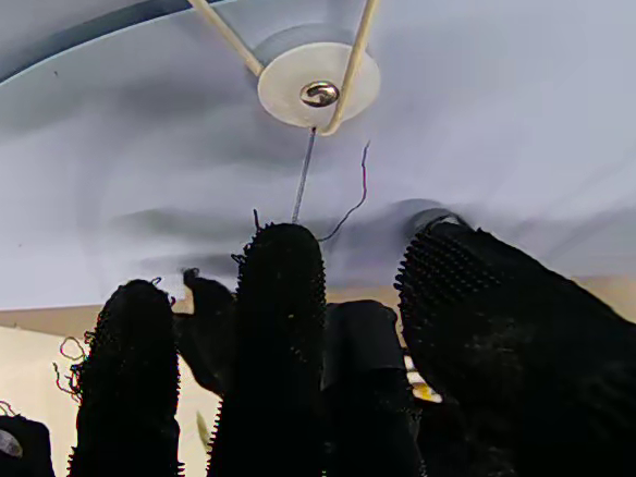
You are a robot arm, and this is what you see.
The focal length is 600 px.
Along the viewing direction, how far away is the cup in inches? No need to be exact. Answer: Not in the image.
10 inches — is the white washer disc closer than that to the camera? Answer yes or no. Answer: Yes.
Check whether the distance from the camera to the point at column 565, row 46 exceeds 2 inches. Answer yes or no. Answer: Yes.
